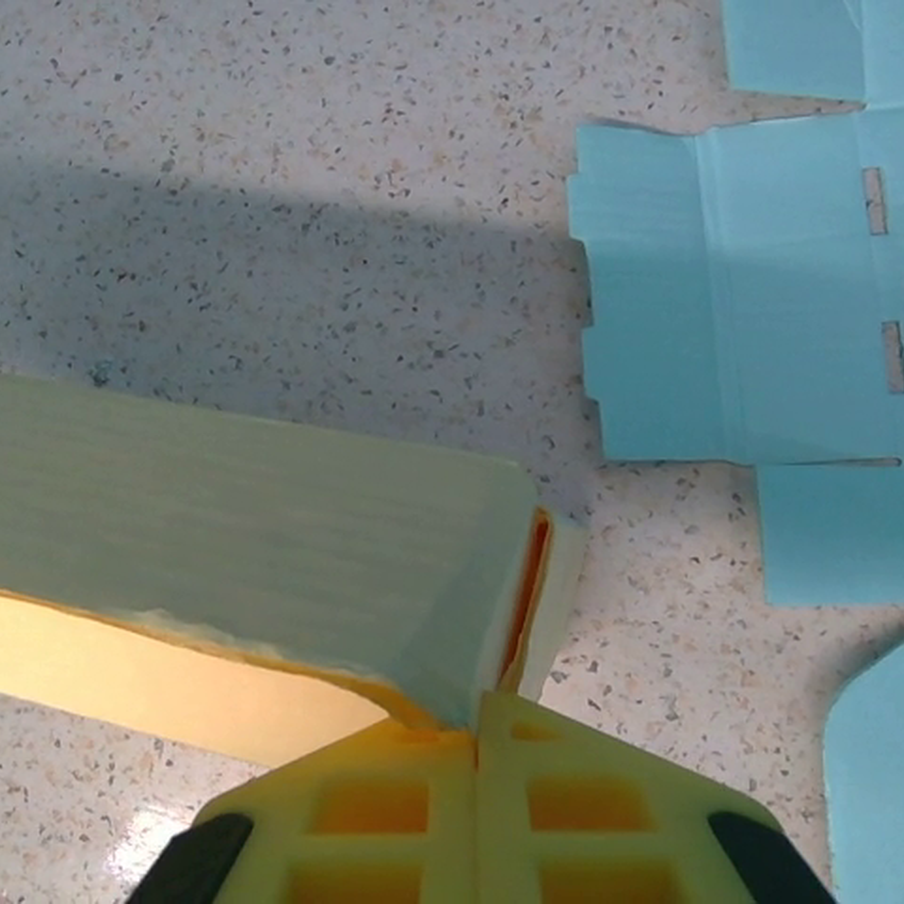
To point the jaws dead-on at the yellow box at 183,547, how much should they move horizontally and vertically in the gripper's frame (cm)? left: 3.6 and up: 2.3
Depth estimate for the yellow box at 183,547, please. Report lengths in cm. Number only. 9.0
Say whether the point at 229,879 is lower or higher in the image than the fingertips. lower
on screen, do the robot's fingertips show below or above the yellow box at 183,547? below
